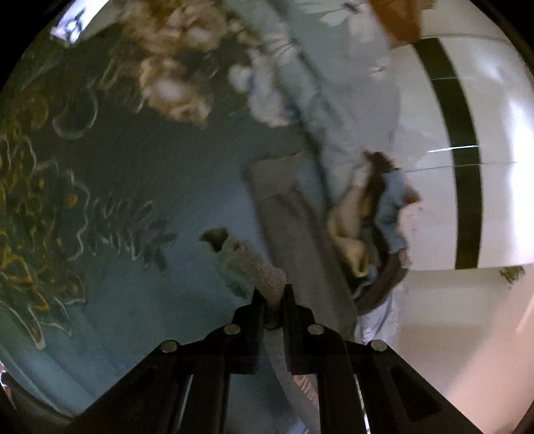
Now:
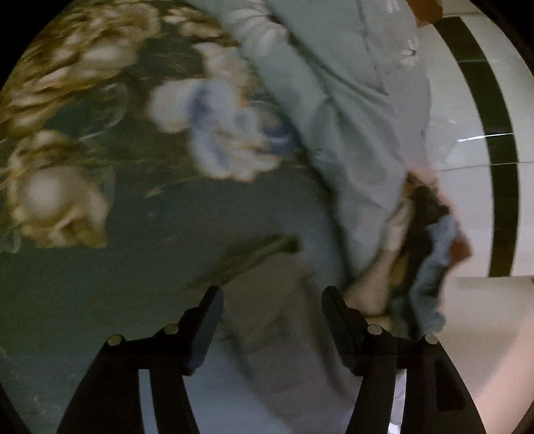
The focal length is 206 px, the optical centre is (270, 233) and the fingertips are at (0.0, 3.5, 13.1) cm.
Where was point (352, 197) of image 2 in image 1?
[331, 147]
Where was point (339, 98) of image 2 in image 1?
[326, 93]
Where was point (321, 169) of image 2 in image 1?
[312, 132]
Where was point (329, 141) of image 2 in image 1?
[318, 115]
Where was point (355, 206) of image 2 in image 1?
[333, 153]
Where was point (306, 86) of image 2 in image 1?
[307, 83]
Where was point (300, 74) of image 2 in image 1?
[304, 77]
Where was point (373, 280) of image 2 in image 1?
[347, 203]
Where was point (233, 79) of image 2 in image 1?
[267, 74]
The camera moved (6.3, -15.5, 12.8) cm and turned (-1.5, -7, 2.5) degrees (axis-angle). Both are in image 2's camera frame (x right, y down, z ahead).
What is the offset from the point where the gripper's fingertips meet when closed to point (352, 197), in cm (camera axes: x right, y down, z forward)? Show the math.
In image 1: (331, 147)
Lens distortion: too large to triangulate
Depth by eye ≈ 25.8 cm
Right of the camera ≈ 11.0 cm
Down from the camera ≈ -4.9 cm
From the fingertips = (right, down, depth) - fingertips = (11.0, -4.9, 25.8) - (0.0, 3.5, 13.1) = (11.0, -8.4, 12.7) cm
Is that point where the fingertips would close? no
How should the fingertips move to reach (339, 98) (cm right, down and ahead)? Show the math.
In image 1: (326, 93)
Lens distortion: too large to triangulate
Depth by eye ≈ 21.2 cm
Right of the camera ≈ 8.9 cm
Down from the camera ≈ -17.4 cm
From the fingertips = (right, down, depth) - fingertips = (8.9, -17.4, 21.2) - (0.0, 3.5, 13.1) = (8.9, -20.9, 8.1) cm
Is that point where the fingertips would close? no
